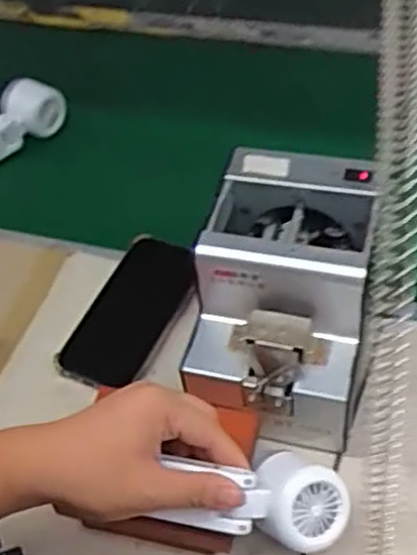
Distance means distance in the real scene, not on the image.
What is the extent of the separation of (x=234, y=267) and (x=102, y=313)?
0.237 m

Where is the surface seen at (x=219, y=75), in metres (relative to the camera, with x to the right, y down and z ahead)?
(0.017, -0.319, 1.173)

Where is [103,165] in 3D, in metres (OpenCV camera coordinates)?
(-0.139, -0.148, 0.981)

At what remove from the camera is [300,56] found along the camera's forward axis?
1072 millimetres

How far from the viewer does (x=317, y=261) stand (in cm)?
51.6

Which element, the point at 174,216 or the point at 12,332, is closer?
the point at 12,332

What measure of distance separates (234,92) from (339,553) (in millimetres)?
844

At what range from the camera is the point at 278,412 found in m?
0.551

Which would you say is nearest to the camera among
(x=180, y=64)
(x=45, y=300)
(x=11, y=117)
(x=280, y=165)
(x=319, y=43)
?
(x=280, y=165)

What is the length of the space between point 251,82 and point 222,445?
0.804 m

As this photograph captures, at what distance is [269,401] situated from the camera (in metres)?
0.544

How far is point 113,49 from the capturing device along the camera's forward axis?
1.218m

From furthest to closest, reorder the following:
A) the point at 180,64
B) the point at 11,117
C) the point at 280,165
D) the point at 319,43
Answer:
the point at 180,64 > the point at 319,43 > the point at 11,117 > the point at 280,165

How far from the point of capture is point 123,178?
0.985 meters

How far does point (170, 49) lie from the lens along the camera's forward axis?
1.181 metres

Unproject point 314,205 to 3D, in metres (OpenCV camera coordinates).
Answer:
(0.083, -0.057, 0.581)

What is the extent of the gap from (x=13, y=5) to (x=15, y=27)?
0.036 m

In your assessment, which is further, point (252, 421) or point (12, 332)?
point (12, 332)

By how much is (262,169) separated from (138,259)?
7.34 inches

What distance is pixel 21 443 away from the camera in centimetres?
46.6

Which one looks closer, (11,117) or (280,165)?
(280,165)

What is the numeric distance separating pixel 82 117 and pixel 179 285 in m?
0.351

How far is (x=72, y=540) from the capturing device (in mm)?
553
